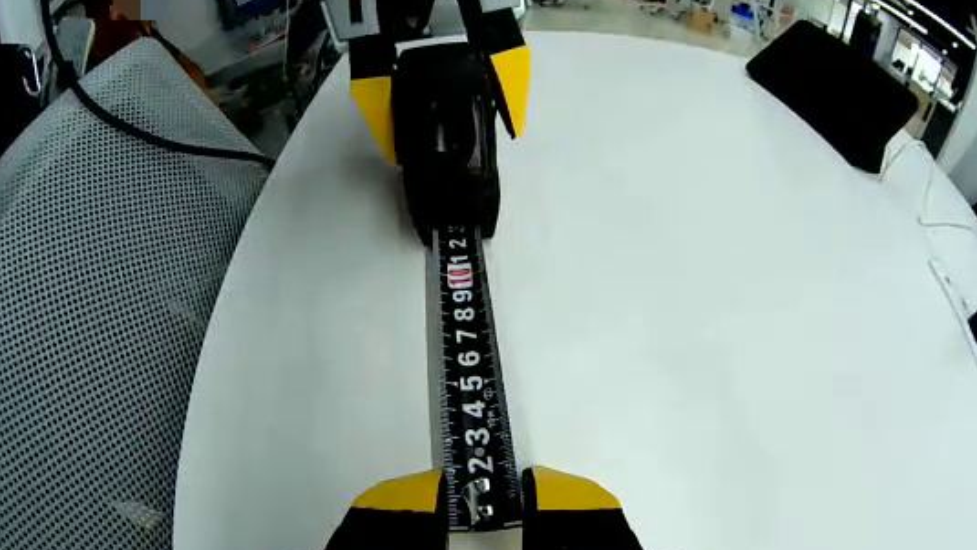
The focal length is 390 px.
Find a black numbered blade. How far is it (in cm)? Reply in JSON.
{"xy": [479, 463], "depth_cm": 11.7}
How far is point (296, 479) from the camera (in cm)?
12.3
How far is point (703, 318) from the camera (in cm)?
16.2
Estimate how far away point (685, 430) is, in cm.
13.1
